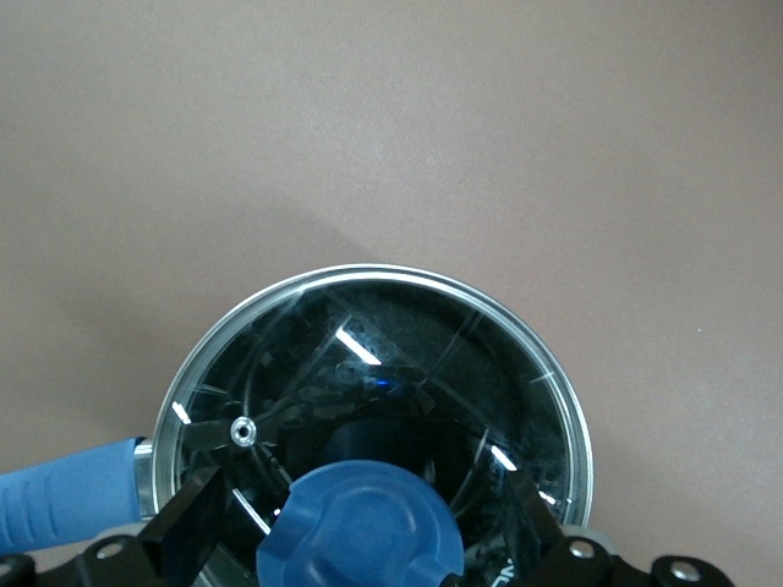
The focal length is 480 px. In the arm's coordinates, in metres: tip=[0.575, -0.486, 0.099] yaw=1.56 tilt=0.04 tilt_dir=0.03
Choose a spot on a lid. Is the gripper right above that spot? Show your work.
Lid: pixel (384, 363)
Spot straight below the gripper: (365, 478)
Error right in the picture ≈ 0.007 m
Error up in the picture ≈ 0.031 m
Picture right, in the arm's axes = (cos(yaw), sin(yaw)) = (cos(1.56), sin(1.56)) = (0.011, 1.000)
Picture up, in the arm's axes = (-sin(yaw), cos(yaw)) = (-1.000, 0.011)
Move = error right × picture right + error up × picture up = 0.007 × (0.011, 1.000) + 0.031 × (-1.000, 0.011) = (-0.031, 0.007) m
Target = tip + move = (0.575, -0.486) + (-0.031, 0.007) = (0.544, -0.479) m
Length of the move = √((-0.031)² + 0.007²) = 0.032 m
Lined up (within 0.02 m)? 0.032 ≥ 0.02, so no
